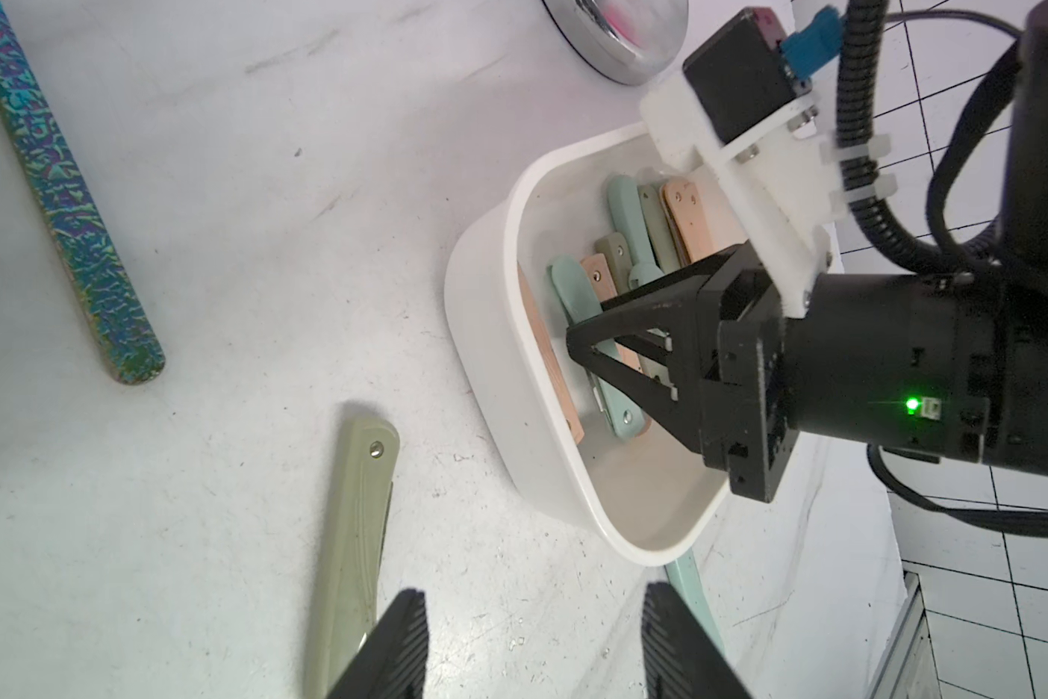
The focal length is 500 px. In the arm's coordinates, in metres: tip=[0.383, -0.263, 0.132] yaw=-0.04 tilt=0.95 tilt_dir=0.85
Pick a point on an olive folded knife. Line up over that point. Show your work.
Olive folded knife: pixel (354, 554)
Going straight down, the gripper lands at: (516, 606)
Offset right in the picture ~ 0.013 m (as if seen from straight overhead; perspective puts the point's pixel left of the landing spot)
Offset up in the picture ~ -0.008 m (as if seen from straight overhead; perspective puts the point's pixel above the landing spot)
Picture right, in the arm's axes = (cos(yaw), sin(yaw)) = (cos(-0.04), sin(-0.04)) = (0.999, -0.040)
Picture up, in the arm's axes = (-sin(yaw), cos(yaw)) = (0.040, 0.999)
Move = offset right * picture right + offset up * picture up = 0.013 * (0.999, -0.040) + (-0.008) * (0.040, 0.999) = (0.013, -0.009) m
New position = tip + move = (0.383, -0.263) + (0.013, -0.009) = (0.396, -0.272) m
Distance to move = sqrt(0.013**2 + (-0.009)**2) = 0.016 m
Already lined up (within 0.02 m)? 0.016 < 0.02, so yes
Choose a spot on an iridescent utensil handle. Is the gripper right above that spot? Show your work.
Iridescent utensil handle: pixel (46, 159)
Going straight down, the gripper lands at: (516, 606)
Offset right in the picture ~ -0.082 m
Offset up in the picture ~ 0.101 m
Picture right, in the arm's axes = (cos(yaw), sin(yaw)) = (cos(-0.04), sin(-0.04)) = (0.999, -0.040)
Picture up, in the arm's axes = (-sin(yaw), cos(yaw)) = (0.040, 0.999)
Move = offset right * picture right + offset up * picture up = -0.082 * (0.999, -0.040) + 0.101 * (0.040, 0.999) = (-0.078, 0.104) m
New position = tip + move = (0.383, -0.263) + (-0.078, 0.104) = (0.305, -0.159) m
Distance to move = sqrt((-0.078)**2 + 0.104**2) = 0.130 m
Lined up (within 0.02 m)? 0.130 >= 0.02, so no
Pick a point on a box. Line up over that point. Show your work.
Box: pixel (472, 305)
Going straight down, the gripper lands at: (516, 606)
Offset right in the picture ~ 0.043 m (as if seen from straight overhead; perspective puts the point's pixel left of the landing spot)
Offset up in the picture ~ 0.076 m
Picture right, in the arm's axes = (cos(yaw), sin(yaw)) = (cos(-0.04), sin(-0.04)) = (0.999, -0.040)
Picture up, in the arm's axes = (-sin(yaw), cos(yaw)) = (0.040, 0.999)
Move = offset right * picture right + offset up * picture up = 0.043 * (0.999, -0.040) + 0.076 * (0.040, 0.999) = (0.046, 0.074) m
New position = tip + move = (0.383, -0.263) + (0.046, 0.074) = (0.429, -0.189) m
Distance to move = sqrt(0.046**2 + 0.074**2) = 0.087 m
Already lined up (within 0.02 m)? 0.087 >= 0.02, so no
